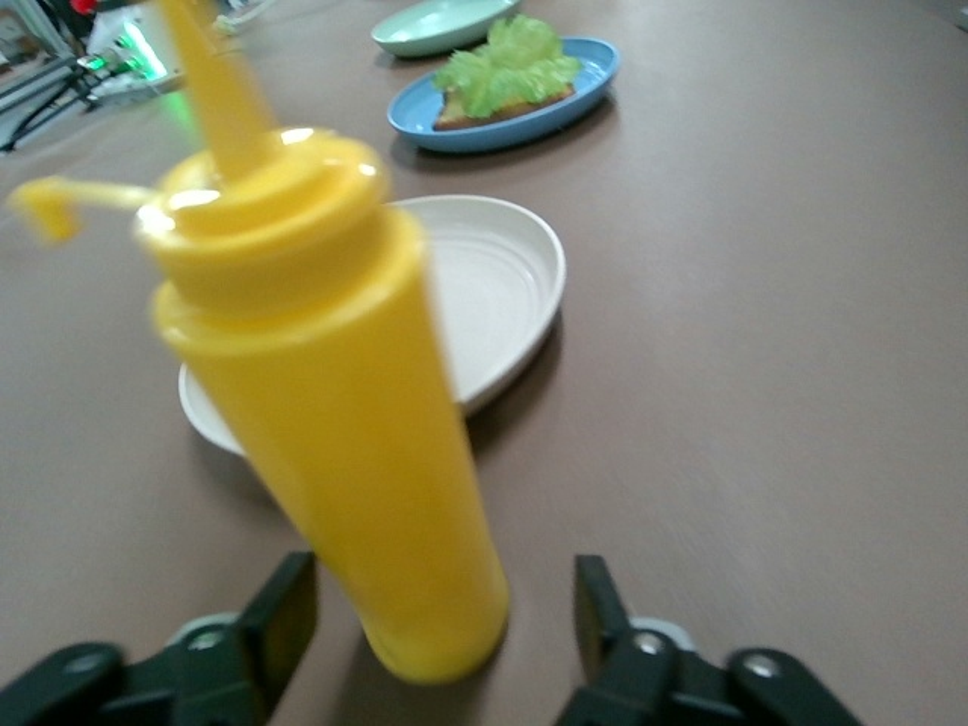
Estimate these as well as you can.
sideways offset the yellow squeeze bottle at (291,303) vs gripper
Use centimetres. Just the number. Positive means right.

-1.9

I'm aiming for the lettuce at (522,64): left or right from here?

right

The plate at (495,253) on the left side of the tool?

No

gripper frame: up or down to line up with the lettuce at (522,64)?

up

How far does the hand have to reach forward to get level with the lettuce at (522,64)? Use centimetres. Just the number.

33.6

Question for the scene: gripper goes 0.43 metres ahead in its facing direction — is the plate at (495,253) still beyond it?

No

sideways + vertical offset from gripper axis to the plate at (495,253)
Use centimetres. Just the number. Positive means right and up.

(1.7, 10.2)

